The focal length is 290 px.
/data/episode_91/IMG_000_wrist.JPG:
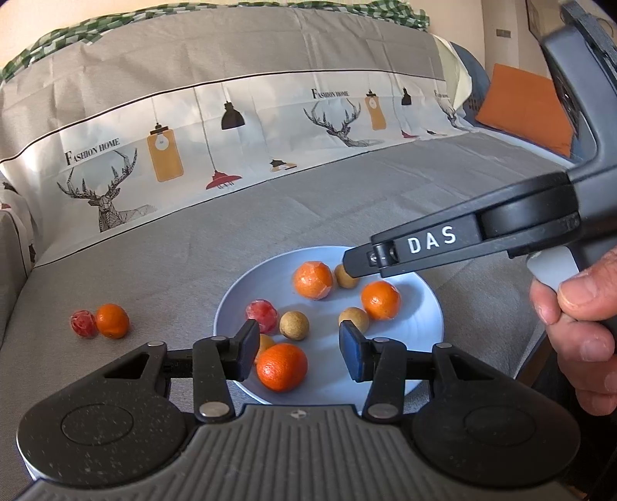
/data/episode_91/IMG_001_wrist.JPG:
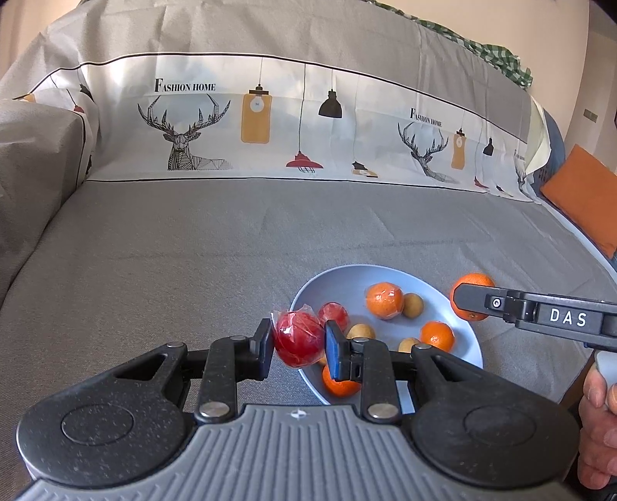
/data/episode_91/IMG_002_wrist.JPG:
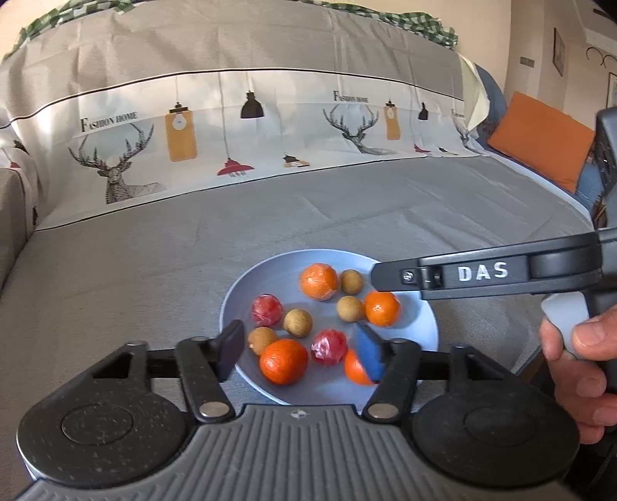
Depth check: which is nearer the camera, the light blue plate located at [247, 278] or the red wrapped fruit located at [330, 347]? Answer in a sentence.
The red wrapped fruit is closest.
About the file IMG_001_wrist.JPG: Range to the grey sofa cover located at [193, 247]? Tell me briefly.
About 331 millimetres.
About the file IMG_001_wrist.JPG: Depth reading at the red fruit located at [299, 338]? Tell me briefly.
Somewhere near 135 millimetres.
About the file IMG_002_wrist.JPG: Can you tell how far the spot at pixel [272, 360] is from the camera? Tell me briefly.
Somewhere near 201 millimetres.
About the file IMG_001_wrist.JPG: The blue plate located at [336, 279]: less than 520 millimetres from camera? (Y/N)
Y
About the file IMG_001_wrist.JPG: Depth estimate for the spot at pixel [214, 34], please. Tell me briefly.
Close to 434 millimetres.
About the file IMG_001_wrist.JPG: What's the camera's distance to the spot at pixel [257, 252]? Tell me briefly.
Maybe 350 millimetres.
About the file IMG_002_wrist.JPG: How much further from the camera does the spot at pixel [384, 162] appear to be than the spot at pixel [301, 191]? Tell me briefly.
178 millimetres behind.
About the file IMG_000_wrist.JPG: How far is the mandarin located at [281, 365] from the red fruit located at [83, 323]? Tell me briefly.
About 229 millimetres, straight-line.
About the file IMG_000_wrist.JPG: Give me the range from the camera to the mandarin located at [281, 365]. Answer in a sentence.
Its depth is about 190 millimetres.
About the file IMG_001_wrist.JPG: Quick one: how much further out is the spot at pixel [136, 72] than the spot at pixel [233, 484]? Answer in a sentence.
Depth difference is 371 millimetres.
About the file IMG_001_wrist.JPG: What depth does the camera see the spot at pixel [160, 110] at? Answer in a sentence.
It's about 476 millimetres away.
